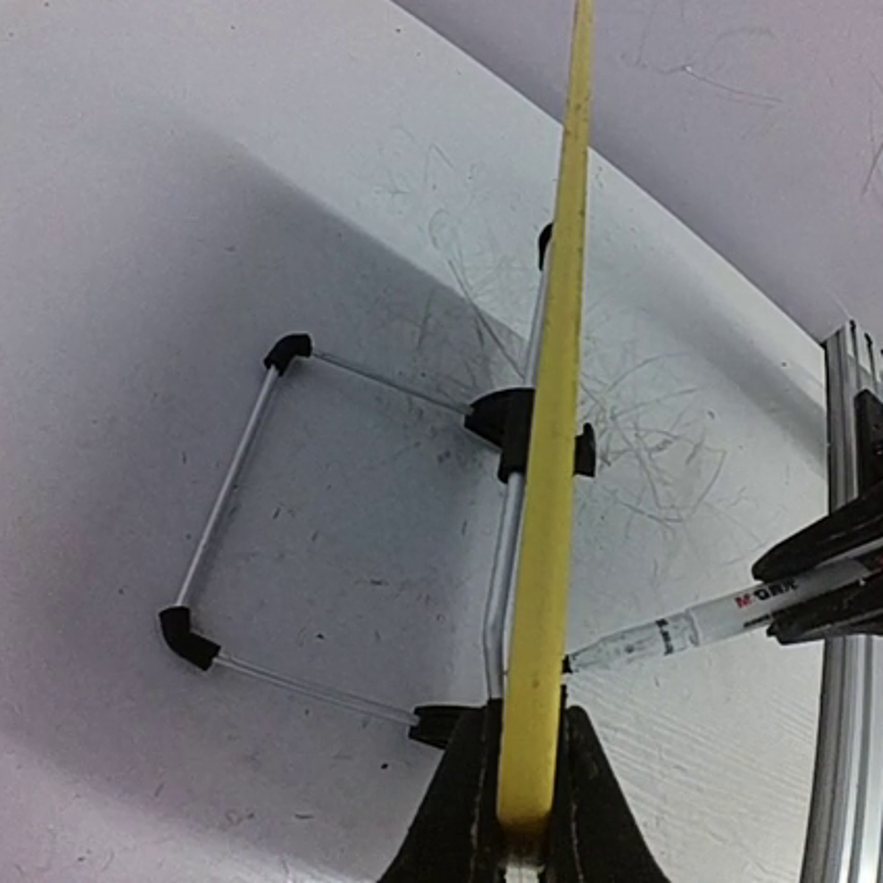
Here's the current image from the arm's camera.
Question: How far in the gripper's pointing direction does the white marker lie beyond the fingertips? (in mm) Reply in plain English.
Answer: It's 45 mm.

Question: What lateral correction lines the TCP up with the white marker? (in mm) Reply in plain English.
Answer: My estimate is 40 mm right.

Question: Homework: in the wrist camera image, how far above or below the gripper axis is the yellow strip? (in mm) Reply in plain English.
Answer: It's 25 mm up.

